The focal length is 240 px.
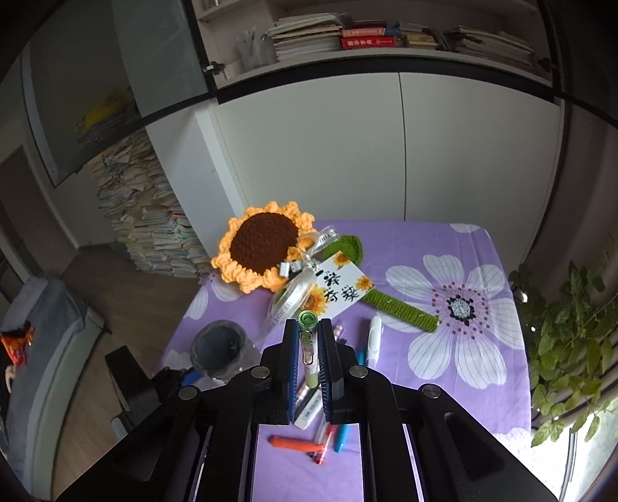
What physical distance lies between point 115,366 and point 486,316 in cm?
46.0

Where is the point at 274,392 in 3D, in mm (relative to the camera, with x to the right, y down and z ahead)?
(-11, 43, 72)

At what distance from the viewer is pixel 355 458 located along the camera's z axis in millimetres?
200

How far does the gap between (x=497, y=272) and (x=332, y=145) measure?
501mm

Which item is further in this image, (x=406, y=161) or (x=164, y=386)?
(x=406, y=161)

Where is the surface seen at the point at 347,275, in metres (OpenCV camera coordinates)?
(0.062, 0.018, 0.358)

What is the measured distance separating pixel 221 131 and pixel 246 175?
0.17 metres

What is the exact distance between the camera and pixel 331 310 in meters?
0.33

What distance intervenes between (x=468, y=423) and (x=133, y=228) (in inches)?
62.36

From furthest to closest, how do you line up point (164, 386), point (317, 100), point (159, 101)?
point (317, 100) > point (159, 101) > point (164, 386)

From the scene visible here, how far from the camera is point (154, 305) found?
1.18m

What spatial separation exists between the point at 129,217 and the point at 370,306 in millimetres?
1404

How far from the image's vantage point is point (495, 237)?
2.058ft

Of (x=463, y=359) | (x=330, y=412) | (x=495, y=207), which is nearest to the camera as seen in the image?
(x=330, y=412)

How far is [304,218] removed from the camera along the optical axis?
445 millimetres

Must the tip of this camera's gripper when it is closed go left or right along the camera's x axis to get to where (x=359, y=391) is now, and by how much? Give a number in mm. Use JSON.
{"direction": "right", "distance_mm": 17}

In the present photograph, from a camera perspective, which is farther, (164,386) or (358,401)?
(164,386)

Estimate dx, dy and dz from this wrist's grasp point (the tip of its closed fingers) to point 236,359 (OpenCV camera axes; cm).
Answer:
(-7.3, 6.1, 9.4)

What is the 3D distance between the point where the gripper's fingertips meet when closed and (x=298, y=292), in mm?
201

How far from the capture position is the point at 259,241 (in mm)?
397

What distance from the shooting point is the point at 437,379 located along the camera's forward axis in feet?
0.80

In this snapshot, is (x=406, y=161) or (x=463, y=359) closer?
(x=463, y=359)

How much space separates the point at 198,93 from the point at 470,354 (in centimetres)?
81.6

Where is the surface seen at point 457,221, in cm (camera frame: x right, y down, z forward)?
(47.6, -13.6, 63.5)

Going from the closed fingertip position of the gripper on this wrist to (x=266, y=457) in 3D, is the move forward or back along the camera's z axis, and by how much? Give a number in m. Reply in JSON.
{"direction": "forward", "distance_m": 0.086}

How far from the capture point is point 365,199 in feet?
2.23

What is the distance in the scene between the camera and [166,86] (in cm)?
38.0
